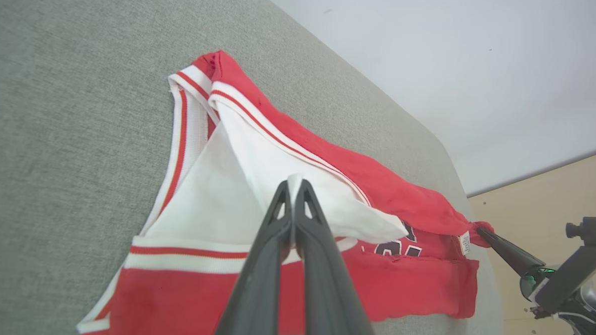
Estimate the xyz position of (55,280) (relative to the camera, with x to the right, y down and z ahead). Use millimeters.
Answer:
(-112, 52, 100)

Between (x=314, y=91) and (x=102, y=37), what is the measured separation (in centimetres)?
20.2

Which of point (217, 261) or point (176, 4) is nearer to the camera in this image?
point (217, 261)

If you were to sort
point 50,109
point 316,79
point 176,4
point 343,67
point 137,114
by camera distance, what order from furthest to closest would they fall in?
1. point 343,67
2. point 316,79
3. point 176,4
4. point 137,114
5. point 50,109

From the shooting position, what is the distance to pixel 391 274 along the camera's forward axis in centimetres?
25.1

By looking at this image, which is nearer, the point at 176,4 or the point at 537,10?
the point at 176,4

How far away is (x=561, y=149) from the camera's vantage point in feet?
3.305

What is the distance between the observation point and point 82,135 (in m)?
0.126

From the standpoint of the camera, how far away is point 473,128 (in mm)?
873

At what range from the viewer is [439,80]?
2.297ft

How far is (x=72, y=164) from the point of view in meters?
0.119

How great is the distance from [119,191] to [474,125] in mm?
1036

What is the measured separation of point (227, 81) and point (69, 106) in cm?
9.3

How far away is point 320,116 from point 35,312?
26.3 cm

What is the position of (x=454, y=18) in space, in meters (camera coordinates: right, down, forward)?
(0.355, -0.338, 0.562)

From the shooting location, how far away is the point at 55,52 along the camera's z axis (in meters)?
0.131

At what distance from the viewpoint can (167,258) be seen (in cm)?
12.4

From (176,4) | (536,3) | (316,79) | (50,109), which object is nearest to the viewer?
(50,109)

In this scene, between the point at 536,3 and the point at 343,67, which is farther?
the point at 536,3

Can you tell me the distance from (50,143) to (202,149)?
78 millimetres

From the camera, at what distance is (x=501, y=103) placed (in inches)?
30.87

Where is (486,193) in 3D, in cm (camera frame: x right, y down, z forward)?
(98.8, 13.7, 127.3)

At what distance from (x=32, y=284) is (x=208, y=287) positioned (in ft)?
0.259
